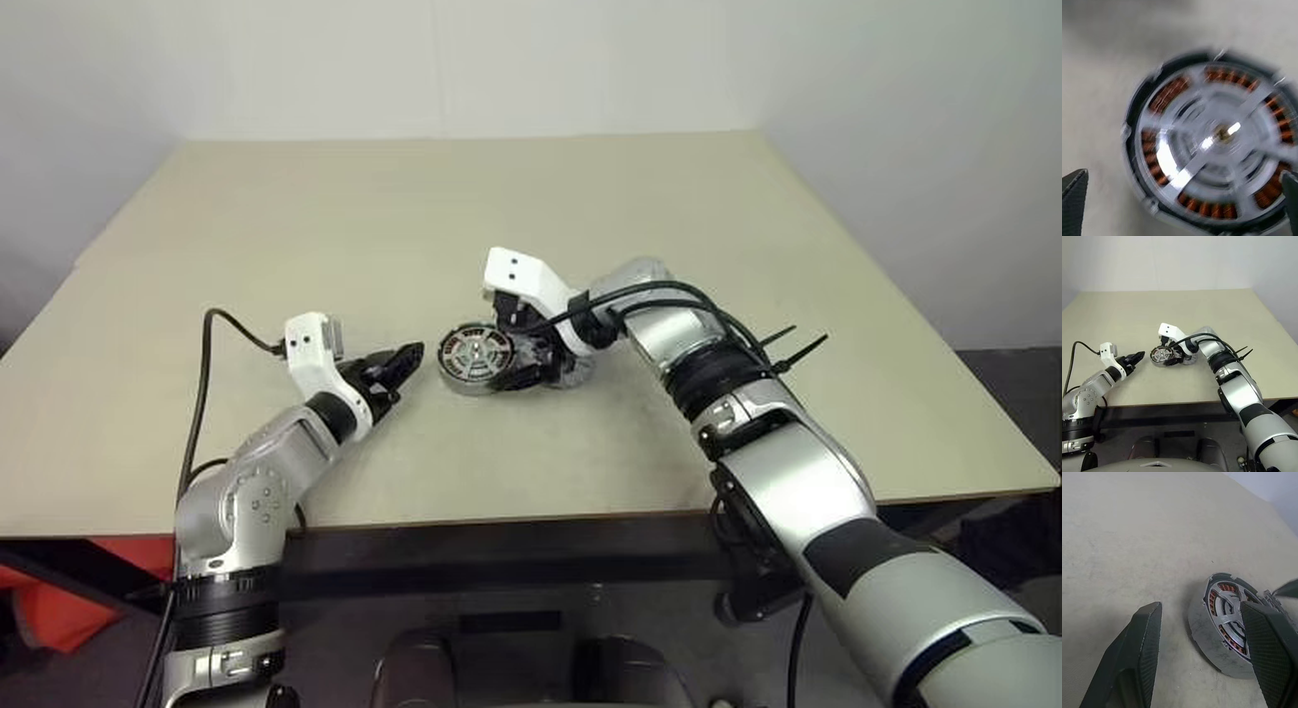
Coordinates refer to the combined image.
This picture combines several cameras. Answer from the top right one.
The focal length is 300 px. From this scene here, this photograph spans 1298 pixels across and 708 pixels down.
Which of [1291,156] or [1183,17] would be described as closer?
[1291,156]

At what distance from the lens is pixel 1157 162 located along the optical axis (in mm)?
127

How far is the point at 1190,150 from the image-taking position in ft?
0.430

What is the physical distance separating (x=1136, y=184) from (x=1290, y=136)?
70mm

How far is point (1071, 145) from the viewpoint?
0.475 ft

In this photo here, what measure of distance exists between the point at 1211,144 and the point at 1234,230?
0.037 metres

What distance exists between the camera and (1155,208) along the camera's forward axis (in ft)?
0.396

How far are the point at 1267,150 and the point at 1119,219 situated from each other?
7.3 centimetres

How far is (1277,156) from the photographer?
131mm

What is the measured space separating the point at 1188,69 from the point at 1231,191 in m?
0.060

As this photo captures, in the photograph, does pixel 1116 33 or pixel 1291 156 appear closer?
pixel 1291 156

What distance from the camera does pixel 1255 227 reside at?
0.119 meters

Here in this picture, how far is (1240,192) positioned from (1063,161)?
0.085 metres

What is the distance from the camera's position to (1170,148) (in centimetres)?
13.0

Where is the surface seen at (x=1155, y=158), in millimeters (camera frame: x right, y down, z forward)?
(-11, 18, 128)

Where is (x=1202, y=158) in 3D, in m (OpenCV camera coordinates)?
(0.010, 0.018, 0.130)

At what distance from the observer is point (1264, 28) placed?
0.189 meters

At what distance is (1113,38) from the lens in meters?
0.175

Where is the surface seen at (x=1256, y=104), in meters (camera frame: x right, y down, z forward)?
(0.035, -0.006, 0.141)

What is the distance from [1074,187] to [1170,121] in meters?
0.059

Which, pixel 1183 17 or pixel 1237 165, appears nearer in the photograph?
pixel 1237 165
